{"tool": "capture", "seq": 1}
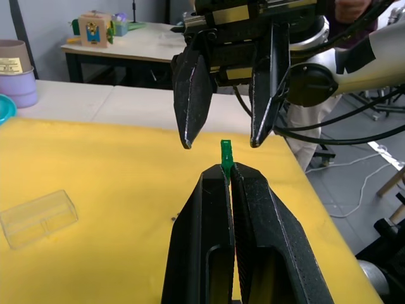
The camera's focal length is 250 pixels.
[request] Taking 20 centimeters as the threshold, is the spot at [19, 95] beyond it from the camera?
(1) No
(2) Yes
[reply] 2
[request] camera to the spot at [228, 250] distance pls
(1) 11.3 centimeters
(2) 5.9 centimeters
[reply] 2
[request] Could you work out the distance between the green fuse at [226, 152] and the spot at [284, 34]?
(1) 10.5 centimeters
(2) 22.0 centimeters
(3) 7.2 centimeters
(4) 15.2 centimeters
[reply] 3
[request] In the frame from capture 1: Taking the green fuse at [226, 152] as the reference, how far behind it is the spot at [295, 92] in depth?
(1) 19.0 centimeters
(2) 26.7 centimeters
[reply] 1
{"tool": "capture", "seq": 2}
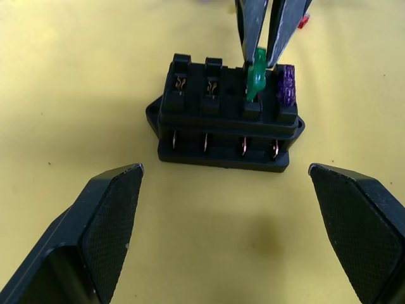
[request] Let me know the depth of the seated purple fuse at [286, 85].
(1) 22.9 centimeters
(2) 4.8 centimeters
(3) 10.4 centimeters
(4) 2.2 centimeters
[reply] 3
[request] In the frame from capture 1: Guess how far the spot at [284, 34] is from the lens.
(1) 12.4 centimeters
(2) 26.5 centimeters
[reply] 1
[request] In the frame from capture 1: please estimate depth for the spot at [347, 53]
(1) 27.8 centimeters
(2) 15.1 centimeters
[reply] 1
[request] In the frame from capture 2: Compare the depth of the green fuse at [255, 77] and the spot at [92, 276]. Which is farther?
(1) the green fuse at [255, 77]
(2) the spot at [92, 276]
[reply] 1
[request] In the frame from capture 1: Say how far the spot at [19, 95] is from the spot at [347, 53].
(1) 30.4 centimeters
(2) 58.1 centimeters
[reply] 2
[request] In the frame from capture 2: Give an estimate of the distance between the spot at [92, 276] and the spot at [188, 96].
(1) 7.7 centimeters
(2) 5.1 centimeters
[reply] 1
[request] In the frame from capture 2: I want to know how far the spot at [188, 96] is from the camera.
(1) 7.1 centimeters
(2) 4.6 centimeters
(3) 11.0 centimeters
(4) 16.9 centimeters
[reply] 3
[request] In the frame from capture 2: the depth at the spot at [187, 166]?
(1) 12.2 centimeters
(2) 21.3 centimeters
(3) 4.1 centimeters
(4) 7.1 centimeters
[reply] 1
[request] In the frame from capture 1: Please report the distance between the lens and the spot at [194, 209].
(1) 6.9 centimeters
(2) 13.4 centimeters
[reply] 1
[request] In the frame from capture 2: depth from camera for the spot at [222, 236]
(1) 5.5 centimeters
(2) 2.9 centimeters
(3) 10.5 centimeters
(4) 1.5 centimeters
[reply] 3
